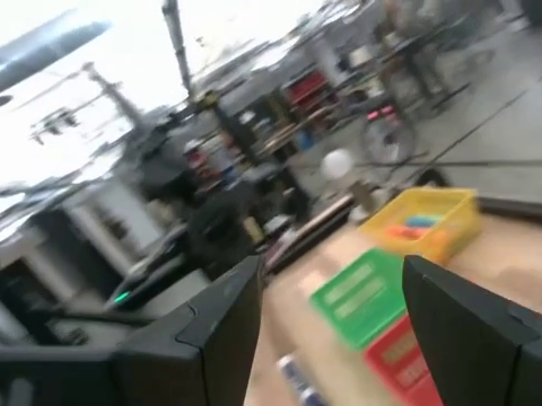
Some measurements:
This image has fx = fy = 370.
how far pixel (93,191) from pixel (217,210)
Give it in feet. Reply in plain English.

Straight-line distance, pixel (93,191) to pixel (217,210): 13.0 feet.

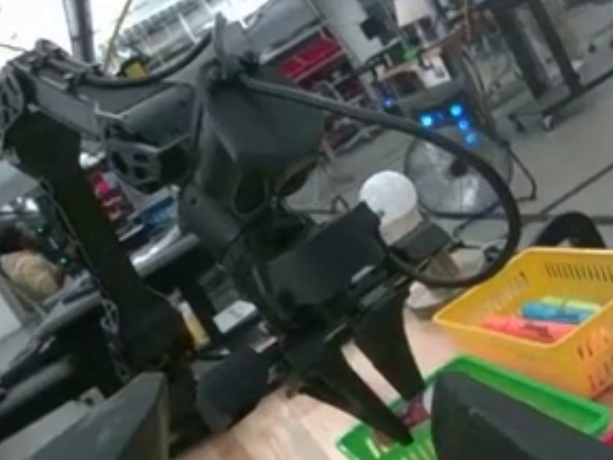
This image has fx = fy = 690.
how far pixel (71,344) from pixel (393,208)
Give it in feet. Reply in plain English.

Straight-line distance, pixel (71,344) to pixel (393,208): 2.4 feet.

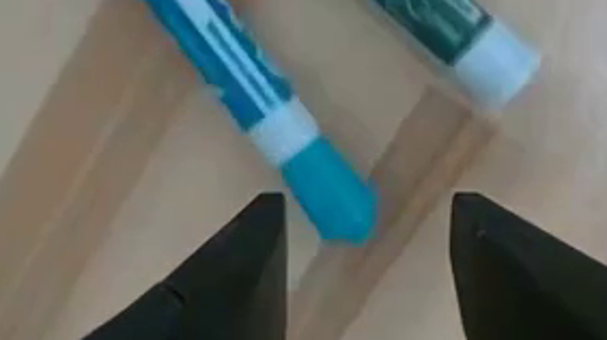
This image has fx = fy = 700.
how far pixel (293,108) from pixel (259,7)
Give it in feet. Reply in plain English.

Straight-line distance, pixel (293,108) to pixel (259,7): 0.1 feet.

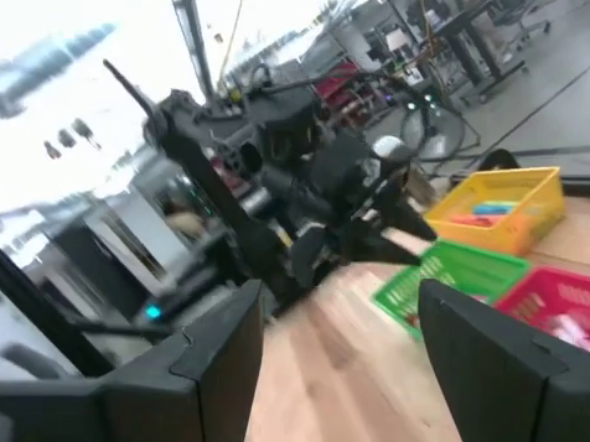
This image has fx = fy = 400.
how far pixel (31,131) from pixel (371,39)
Give it in feet. Reply in plain English.

Straight-line distance, pixel (31,131) to pixel (371,39): 10.6 feet.

